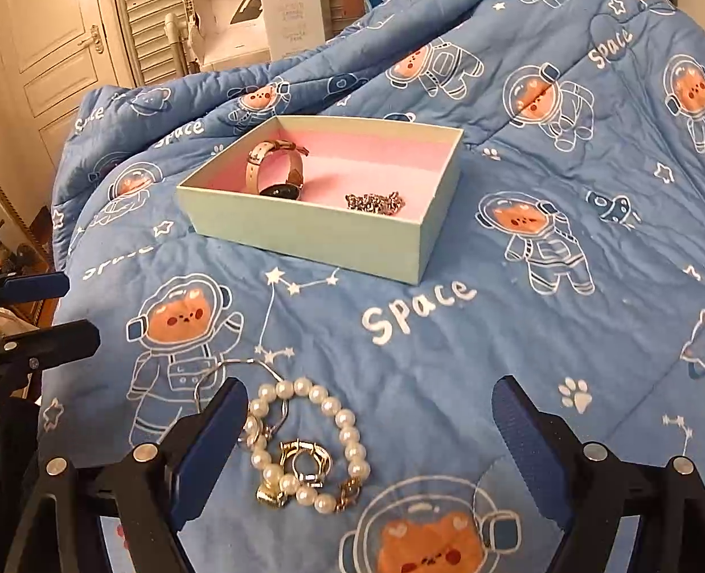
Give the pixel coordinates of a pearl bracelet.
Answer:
[307, 445]

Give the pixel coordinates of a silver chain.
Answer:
(376, 201)

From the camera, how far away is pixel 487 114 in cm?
32.4

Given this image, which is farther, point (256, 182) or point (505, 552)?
point (256, 182)

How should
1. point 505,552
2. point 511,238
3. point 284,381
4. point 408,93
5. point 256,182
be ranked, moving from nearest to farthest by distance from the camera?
point 505,552 < point 284,381 < point 511,238 < point 256,182 < point 408,93

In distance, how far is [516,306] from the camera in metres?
0.20

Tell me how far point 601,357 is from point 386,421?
5.21 inches

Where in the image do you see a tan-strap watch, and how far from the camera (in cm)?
(278, 169), 34.6 cm

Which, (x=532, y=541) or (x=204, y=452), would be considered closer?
(x=204, y=452)

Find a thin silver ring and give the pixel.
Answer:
(214, 380)

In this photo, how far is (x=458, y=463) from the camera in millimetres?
144

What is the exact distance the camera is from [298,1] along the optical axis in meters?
0.50

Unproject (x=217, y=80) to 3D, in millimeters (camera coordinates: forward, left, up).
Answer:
(386, 185, 275)

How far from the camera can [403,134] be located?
29.8 centimetres

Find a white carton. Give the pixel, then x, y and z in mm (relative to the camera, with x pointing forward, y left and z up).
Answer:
(291, 12), at (515, 124, 526)

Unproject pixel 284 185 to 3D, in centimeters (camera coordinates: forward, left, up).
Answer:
(30.5, 6.2, 9.1)

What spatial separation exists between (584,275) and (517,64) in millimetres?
239

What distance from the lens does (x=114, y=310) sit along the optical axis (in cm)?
22.0

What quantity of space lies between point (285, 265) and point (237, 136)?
271mm

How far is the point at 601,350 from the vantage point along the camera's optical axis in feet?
0.55

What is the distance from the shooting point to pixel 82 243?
0.29 metres

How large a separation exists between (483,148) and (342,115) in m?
0.18
